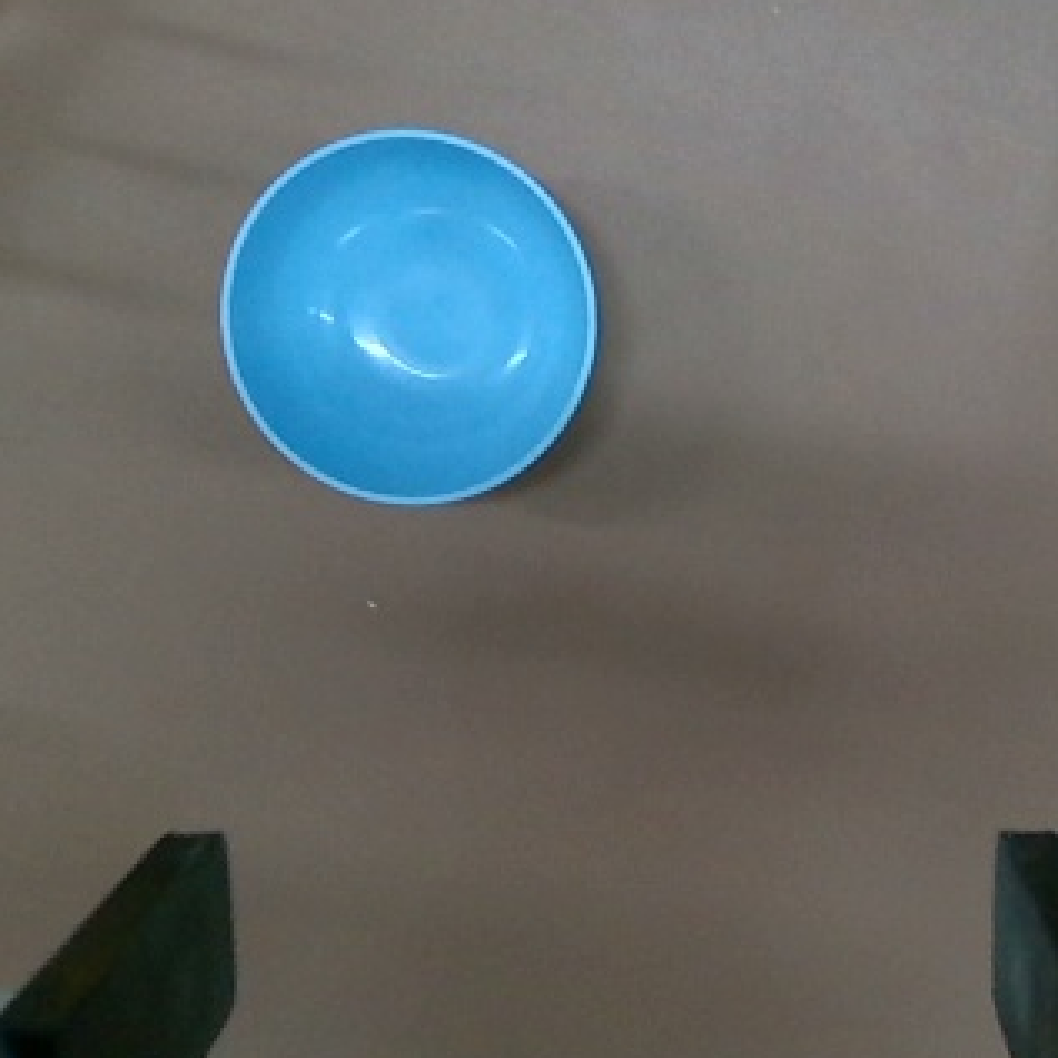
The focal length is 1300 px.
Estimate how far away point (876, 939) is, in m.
0.54
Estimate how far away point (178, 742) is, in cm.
53.7
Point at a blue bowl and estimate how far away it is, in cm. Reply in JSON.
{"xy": [412, 318], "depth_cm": 50.3}
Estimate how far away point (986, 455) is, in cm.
52.1
